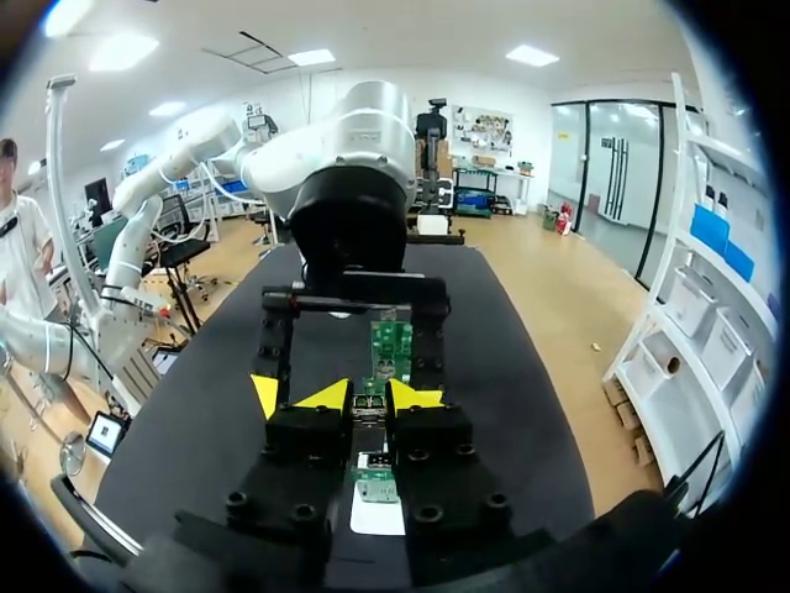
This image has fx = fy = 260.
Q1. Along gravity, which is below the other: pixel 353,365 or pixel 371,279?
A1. Pixel 353,365

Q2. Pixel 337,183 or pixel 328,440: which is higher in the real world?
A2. Pixel 337,183

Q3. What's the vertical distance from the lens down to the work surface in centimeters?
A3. 31.1 cm

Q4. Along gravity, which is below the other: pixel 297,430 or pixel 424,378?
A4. Pixel 424,378

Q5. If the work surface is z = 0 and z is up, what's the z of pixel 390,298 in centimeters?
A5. 21.5 cm

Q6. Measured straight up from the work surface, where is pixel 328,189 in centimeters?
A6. 29.1 cm

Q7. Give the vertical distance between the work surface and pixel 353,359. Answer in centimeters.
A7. 0.0 cm

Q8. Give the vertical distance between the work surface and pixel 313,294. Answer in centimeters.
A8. 21.4 cm

